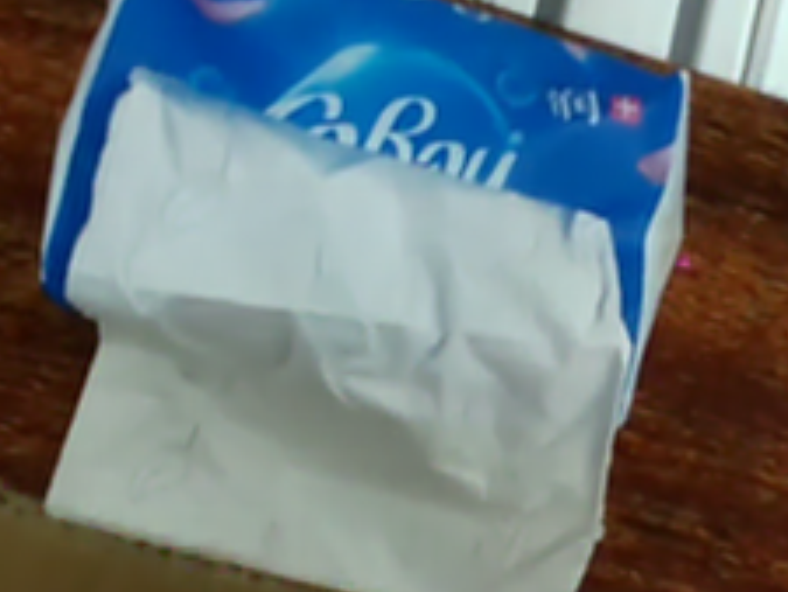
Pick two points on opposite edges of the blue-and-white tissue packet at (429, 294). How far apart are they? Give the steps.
Actual size ≈ 14.0 cm
Edges: (52, 191), (640, 352)
Size in pixels = √((640 - 52)² + (352 - 191)²) = 610 px
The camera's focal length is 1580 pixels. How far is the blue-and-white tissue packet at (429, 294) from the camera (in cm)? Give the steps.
Distance = focal length × actual size / size in pixels = 1580 × 14.0 / 610 = 36.3 cm
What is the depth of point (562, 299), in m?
0.38
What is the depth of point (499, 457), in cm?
39.2
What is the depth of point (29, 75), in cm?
40.0
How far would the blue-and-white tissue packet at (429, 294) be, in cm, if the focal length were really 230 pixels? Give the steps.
Distance = focal length × actual size / size in pixels = 230 × 14.0 / 610 = 5.3 cm
